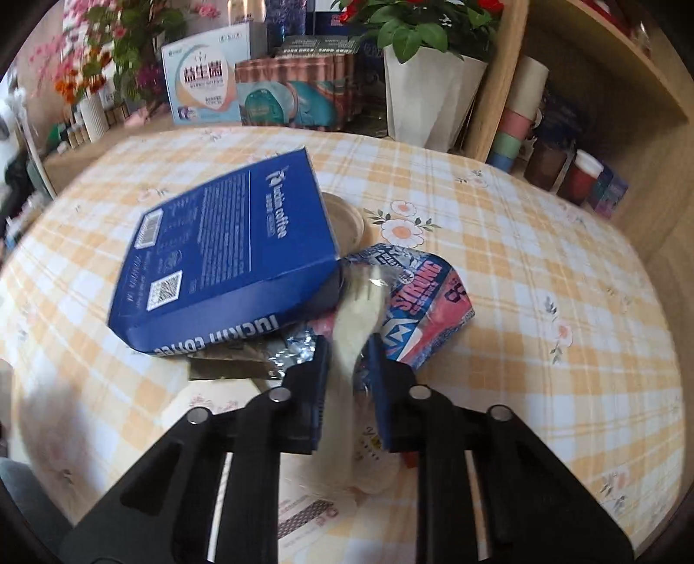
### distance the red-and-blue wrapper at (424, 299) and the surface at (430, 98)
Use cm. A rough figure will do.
Roughly 34 cm.

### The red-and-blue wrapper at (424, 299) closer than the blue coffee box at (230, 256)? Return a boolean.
false

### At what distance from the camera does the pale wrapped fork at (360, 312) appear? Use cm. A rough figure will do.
The pale wrapped fork at (360, 312) sits about 14 cm away.

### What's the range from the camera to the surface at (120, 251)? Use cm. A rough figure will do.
I'd estimate 20 cm.

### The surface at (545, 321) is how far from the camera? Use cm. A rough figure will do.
It's roughly 18 cm from the lens.

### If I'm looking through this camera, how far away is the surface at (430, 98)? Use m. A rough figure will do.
That's 0.32 m.

